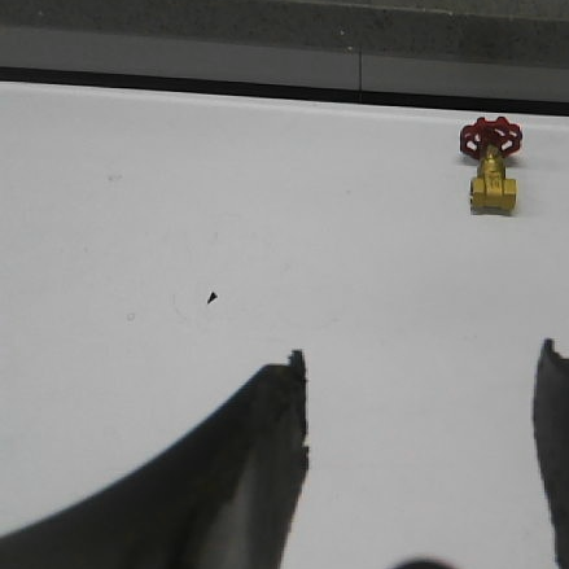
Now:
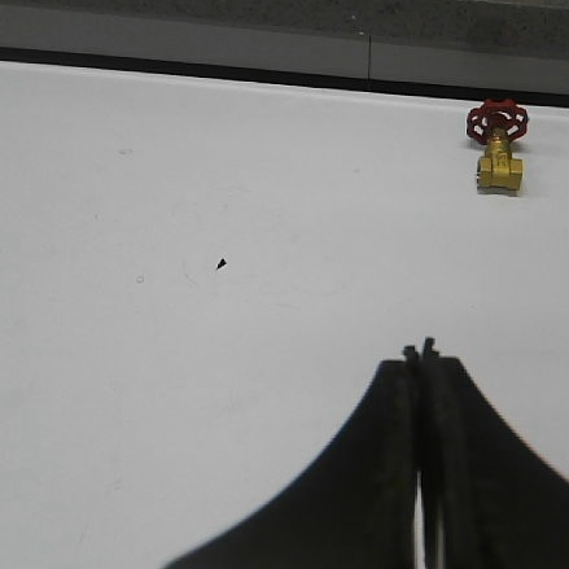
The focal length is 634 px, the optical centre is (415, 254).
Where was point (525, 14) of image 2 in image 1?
[518, 26]
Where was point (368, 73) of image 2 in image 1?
[360, 85]
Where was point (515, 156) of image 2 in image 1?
[508, 174]
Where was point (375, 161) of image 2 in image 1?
[367, 181]
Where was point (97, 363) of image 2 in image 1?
[88, 408]
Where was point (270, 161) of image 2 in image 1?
[260, 184]
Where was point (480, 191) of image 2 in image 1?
[473, 211]
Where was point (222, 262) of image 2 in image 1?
[212, 295]
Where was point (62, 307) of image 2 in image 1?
[53, 349]
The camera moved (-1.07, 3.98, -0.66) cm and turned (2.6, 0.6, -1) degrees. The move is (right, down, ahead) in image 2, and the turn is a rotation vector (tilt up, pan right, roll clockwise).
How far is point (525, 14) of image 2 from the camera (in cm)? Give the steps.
Match in image 1: (518, 26)
Lens distortion: small
With the camera's turn undone = (518, 26) rotated by (-2.6, -0.6, 1) degrees = (513, 60)
Shift in y = 60 − 14 = 46 px
Pixels from centre = 60 − 254 = -194 px
Depth = (focal length × move down − pixels from centre × move ahead) ÷ shift = (634 × 3.98 − (-194) × (-0.66)) ÷ 46 = (2523.32 − 128.04) ÷ 46 = 2395.28 ÷ 46 = 52.1 cm
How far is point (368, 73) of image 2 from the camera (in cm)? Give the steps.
Match in image 1: (360, 85)
Lens distortion: small
With the camera's turn undone = (360, 85) rotated by (-2.6, -0.6, 1) degrees = (357, 114)
Shift in y = 114 − 73 = 41 px
Pixels from centre = 114 − 254 = -140 px
Depth = (focal length × move down − pixels from centre × move ahead) ÷ shift = (634 × 3.98 − (-140) × (-0.66)) ÷ 41 = (2523.32 − 92.4) ÷ 41 = 2430.92 ÷ 41 = 59.3 cm
